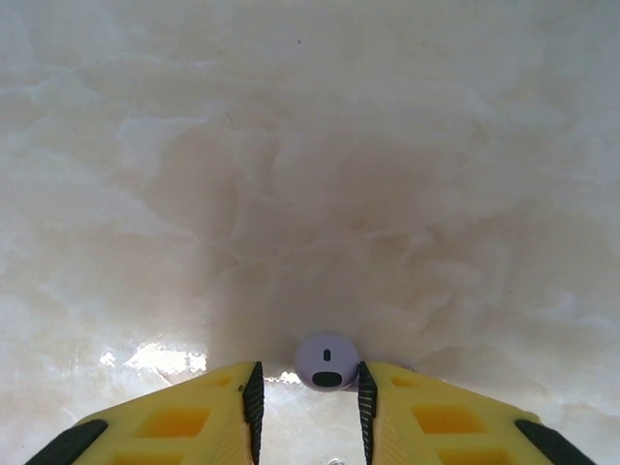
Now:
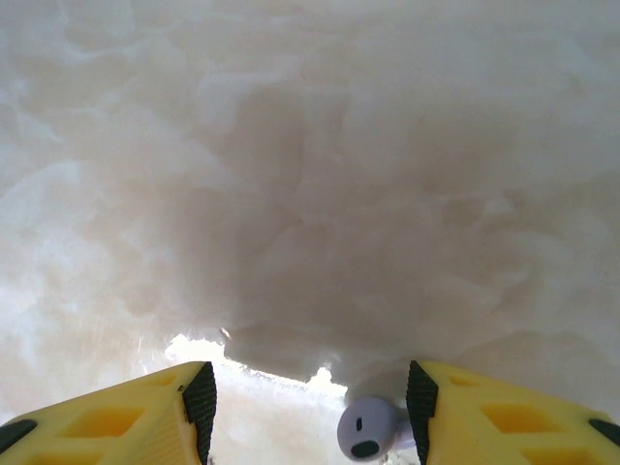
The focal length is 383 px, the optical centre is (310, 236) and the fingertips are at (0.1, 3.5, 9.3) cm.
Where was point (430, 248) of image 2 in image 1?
[362, 280]
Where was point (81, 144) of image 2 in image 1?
out of view
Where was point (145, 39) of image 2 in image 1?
[51, 79]
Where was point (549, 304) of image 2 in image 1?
[468, 322]
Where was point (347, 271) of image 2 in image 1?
[285, 306]
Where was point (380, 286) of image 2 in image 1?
[317, 317]
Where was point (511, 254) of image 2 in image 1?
[434, 281]
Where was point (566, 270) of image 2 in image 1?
[480, 293]
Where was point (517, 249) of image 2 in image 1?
[438, 277]
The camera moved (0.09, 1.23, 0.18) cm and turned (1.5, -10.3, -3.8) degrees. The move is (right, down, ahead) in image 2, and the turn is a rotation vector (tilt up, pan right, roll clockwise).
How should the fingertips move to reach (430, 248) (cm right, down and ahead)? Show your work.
Match in image 1: (362, 280)
Lens distortion: small
Without the rotation = (362, 280) rotated by (-1.5, 10.3, 3.8) degrees = (431, 298)
Shift in y = 298 - 248 = 50 px
Pixels from centre = 298 - 236 = 62 px
Depth = (focal length × move down - pixels from centre × move ahead) / shift = (383 × 1.23 - 62 × 0.18) / 50 = (471.09 - 11.16) / 50 = 459.93 / 50 = 9.2 cm
Right of the camera = (x - centre x) × depth / focal length = (430 - 310) × 9.2 / 383 = 2.9 cm
Down from the camera = (y - centre y) × depth / focal length = (248 - 236) × 9.2 / 383 = 0.3 cm
From the fingertips = (right, down, depth) - fingertips = (2.9, 0.3, 9.2) - (0.1, 3.5, 9.3) = (2.8, -3.2, -0.1) cm
Between the fingers? no
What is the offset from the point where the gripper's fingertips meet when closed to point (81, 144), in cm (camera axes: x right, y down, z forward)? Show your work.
Match in image 1: out of view, so can't triangulate
Depth by eye ≈ 10.5 cm
Right of the camera = (x - centre x) × depth / focal length = (81 - 310) × 10.5 / 383 = -6.3 cm
Down from the camera = (y - centre y) × depth / focal length = (144 - 236) × 10.5 / 383 = -2.5 cm
From the fingertips = (right, down, depth) - fingertips = (-6.3, -2.5, 10.5) - (0.1, 3.5, 9.3) = (-6.4, -6.0, 1.2) cm
Between the fingers? no
